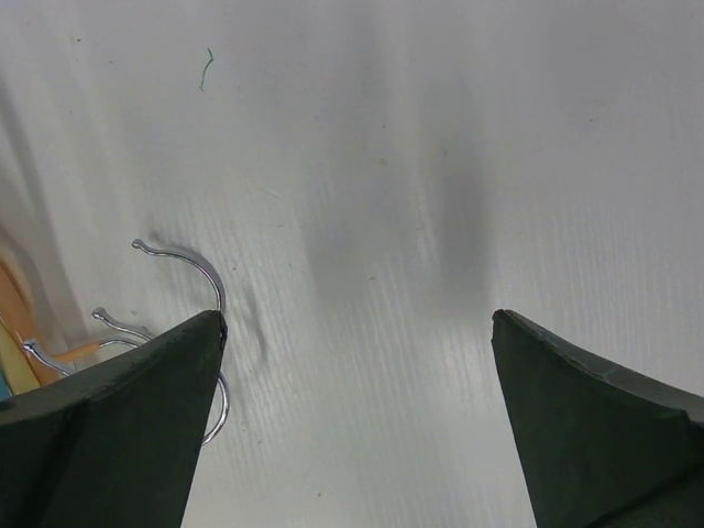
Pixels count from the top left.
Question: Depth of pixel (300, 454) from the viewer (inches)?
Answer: Estimated at 8.9 in.

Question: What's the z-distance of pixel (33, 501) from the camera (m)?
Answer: Its depth is about 0.066 m.

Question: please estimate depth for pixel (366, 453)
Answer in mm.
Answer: 224 mm from the camera.

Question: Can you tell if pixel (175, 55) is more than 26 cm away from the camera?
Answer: no

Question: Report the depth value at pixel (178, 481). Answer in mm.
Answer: Estimated at 115 mm.

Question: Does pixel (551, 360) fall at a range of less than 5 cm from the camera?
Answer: no

